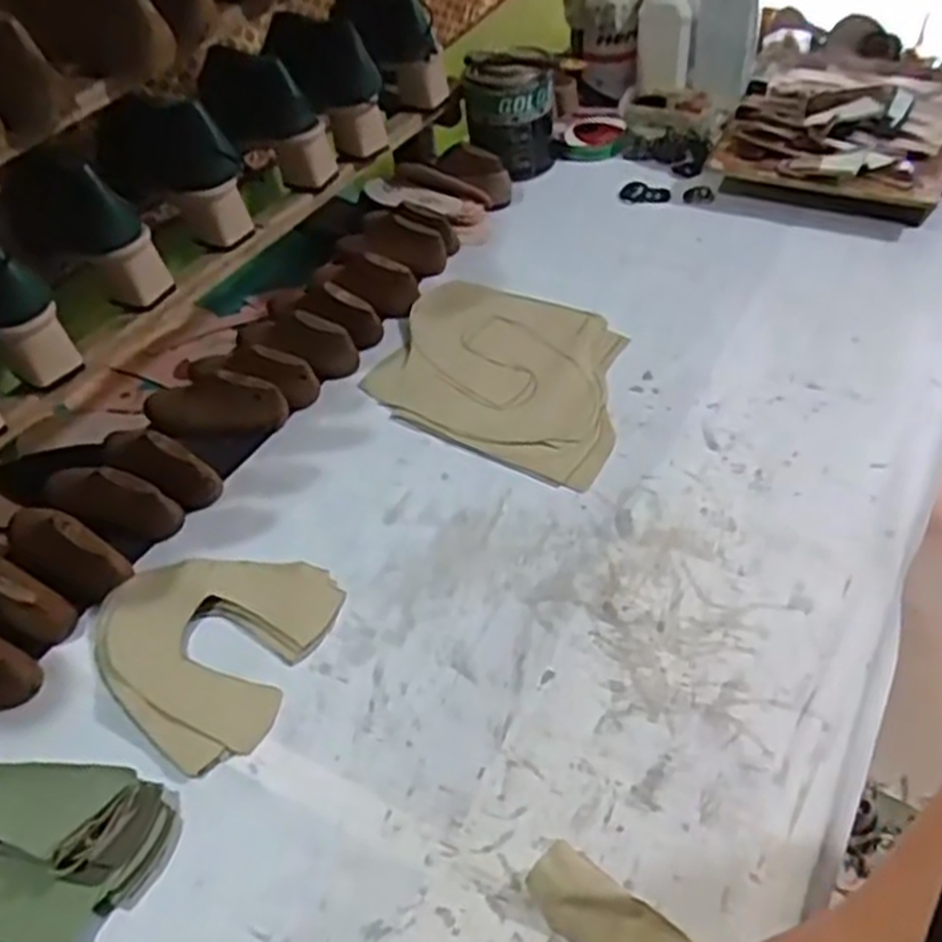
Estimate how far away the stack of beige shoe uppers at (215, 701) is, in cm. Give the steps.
Opposite edges: (95, 623), (333, 622)
Real size ≈ 18.2 cm
Size in the image = √((333 − 95)² + (623 − 622)²) = 238 px
Focal length ≈ 870 px
Depth = focal length × real size / size in the image = 870 × 18.2 / 238 = 66.5 cm
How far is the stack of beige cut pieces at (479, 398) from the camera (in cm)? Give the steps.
Opposite edges: (370, 369), (604, 465)
Real size ≈ 24.9 cm
Size in the image = √((604 − 370)² + (465 − 369)²) = 253 px
Depth = focal length × real size / size in the image = 870 × 24.9 / 253 = 85.6 cm
